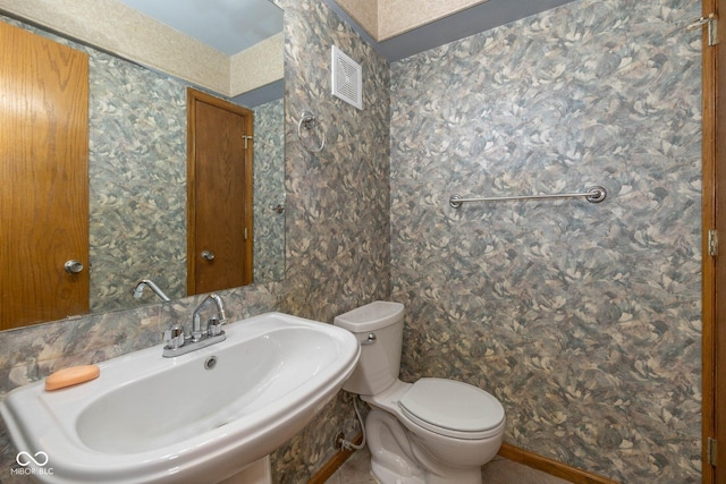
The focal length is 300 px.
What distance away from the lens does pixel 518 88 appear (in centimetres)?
151

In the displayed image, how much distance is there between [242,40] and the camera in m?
1.07

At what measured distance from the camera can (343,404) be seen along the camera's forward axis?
5.09ft

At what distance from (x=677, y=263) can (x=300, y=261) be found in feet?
5.13

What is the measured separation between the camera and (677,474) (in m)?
1.22

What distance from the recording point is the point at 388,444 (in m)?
1.46

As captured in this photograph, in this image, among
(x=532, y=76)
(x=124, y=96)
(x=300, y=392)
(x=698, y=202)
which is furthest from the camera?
(x=532, y=76)

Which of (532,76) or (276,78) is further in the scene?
(532,76)

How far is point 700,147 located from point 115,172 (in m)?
2.04

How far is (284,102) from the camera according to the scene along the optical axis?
3.97 feet

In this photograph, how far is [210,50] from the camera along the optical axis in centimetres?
100

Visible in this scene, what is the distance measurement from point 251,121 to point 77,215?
0.63 m

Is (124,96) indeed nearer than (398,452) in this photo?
Yes

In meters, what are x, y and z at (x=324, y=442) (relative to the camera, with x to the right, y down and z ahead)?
(-0.18, 0.97, 1.43)

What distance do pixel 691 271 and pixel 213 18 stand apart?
79.5 inches

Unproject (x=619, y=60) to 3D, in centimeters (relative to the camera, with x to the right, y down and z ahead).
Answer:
(113, -79, 130)

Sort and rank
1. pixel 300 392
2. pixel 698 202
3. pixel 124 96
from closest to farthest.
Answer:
pixel 300 392 < pixel 124 96 < pixel 698 202

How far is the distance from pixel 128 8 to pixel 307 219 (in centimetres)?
85

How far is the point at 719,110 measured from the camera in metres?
1.12

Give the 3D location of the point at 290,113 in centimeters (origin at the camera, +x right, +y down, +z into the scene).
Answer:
(-30, -54, 124)

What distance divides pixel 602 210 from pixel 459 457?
122 cm

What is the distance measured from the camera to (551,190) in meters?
1.44

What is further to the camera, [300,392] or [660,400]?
[660,400]
